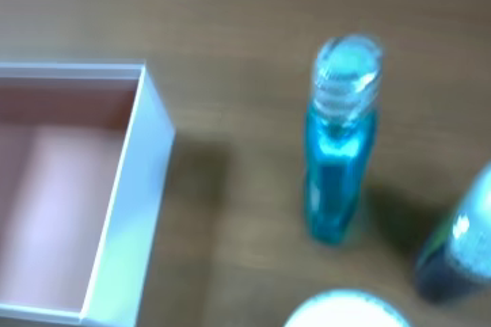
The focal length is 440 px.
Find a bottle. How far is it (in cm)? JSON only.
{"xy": [346, 72], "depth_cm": 21.1}
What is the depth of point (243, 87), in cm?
42.9
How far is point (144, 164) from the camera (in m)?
0.348
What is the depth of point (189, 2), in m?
0.482
